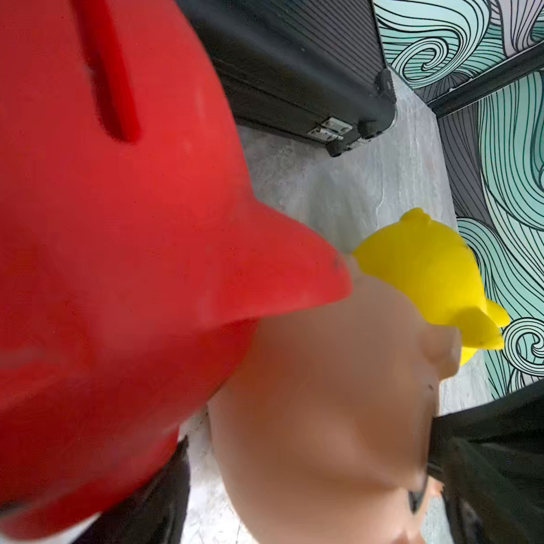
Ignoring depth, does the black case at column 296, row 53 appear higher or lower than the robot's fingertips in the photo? higher
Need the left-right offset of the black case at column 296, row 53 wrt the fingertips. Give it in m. left by 0.010 m
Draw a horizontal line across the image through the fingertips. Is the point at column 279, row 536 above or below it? below
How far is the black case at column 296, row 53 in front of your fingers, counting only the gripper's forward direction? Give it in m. 0.127 m
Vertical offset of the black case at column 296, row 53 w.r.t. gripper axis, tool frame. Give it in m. up by 0.114 m
